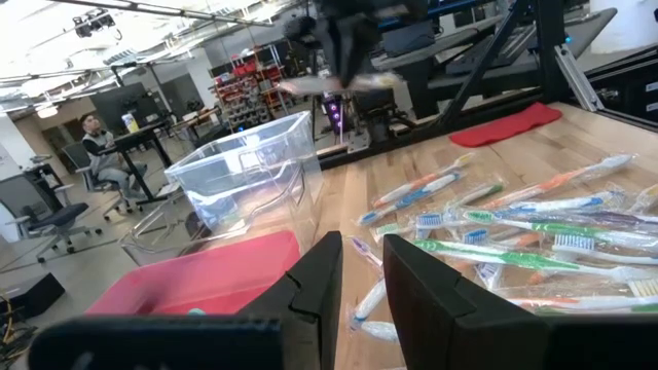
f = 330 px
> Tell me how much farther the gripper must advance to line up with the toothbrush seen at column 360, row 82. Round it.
About 0.33 metres
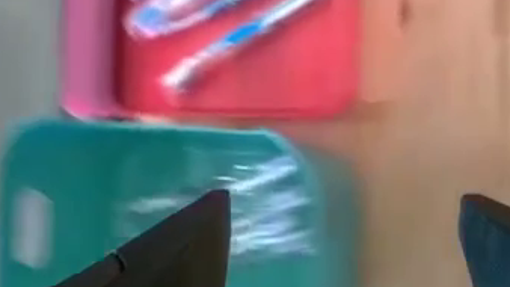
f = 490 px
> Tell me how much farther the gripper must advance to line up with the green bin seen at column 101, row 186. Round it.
About 0.30 metres
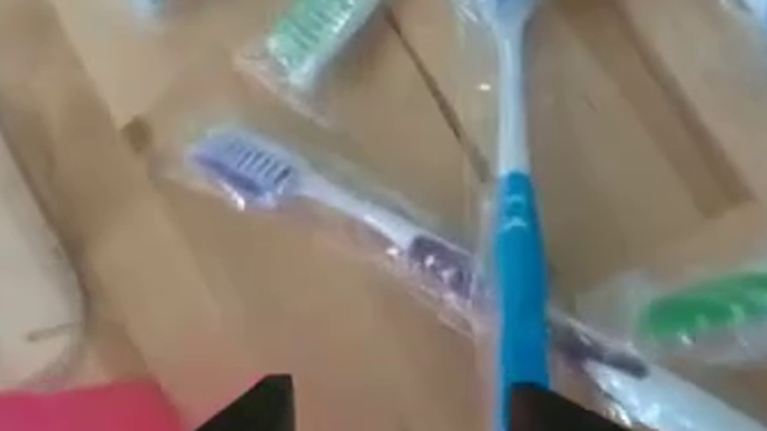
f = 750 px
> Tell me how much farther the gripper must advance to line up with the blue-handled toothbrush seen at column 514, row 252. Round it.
About 0.06 metres
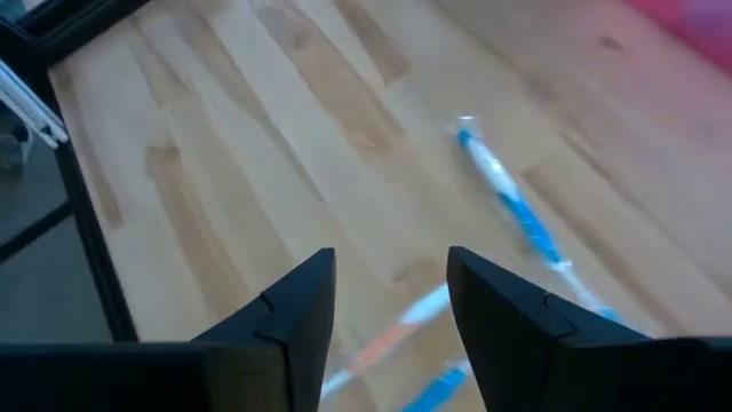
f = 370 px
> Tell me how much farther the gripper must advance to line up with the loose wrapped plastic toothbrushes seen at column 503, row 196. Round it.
About 0.16 metres
